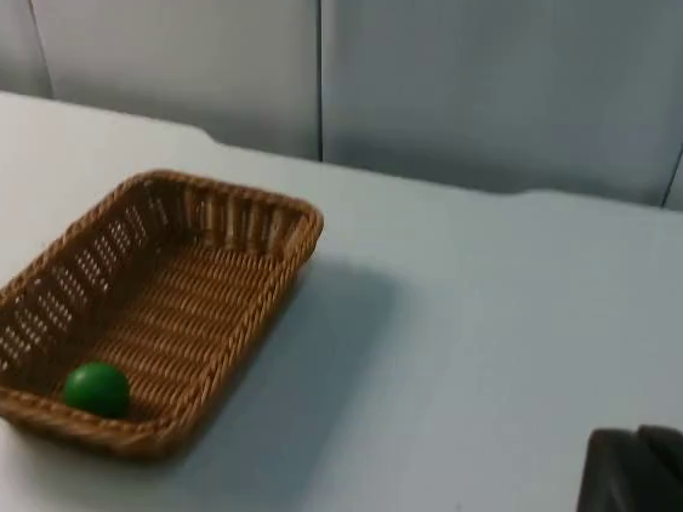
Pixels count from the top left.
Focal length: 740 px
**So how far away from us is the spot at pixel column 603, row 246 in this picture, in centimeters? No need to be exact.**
72 cm

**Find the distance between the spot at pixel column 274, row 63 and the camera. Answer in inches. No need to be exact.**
34 in

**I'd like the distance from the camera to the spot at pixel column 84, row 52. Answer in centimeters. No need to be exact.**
94 cm

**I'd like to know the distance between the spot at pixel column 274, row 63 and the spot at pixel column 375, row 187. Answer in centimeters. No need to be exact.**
19 cm

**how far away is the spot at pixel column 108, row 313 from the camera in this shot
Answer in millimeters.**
616 mm

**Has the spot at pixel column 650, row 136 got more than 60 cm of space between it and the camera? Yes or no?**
yes

